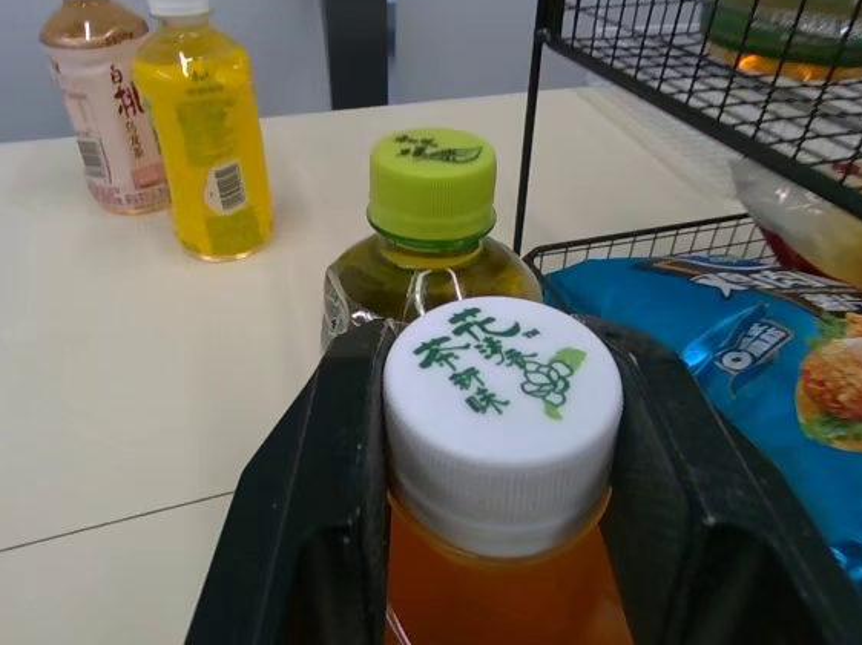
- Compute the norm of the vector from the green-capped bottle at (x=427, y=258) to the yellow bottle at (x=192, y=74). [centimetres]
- 22.3 centimetres
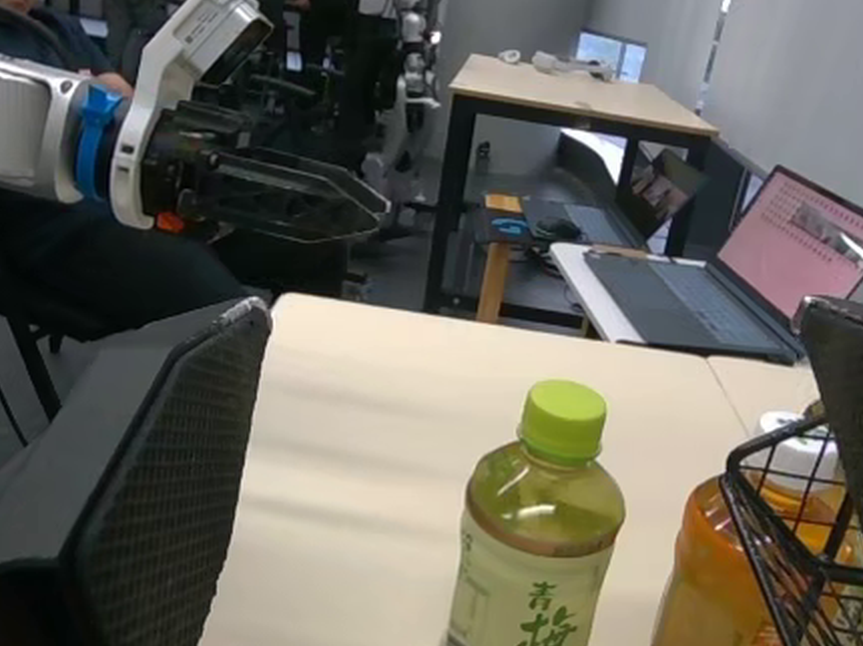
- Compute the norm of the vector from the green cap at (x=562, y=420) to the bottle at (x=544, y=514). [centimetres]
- 3.6 centimetres
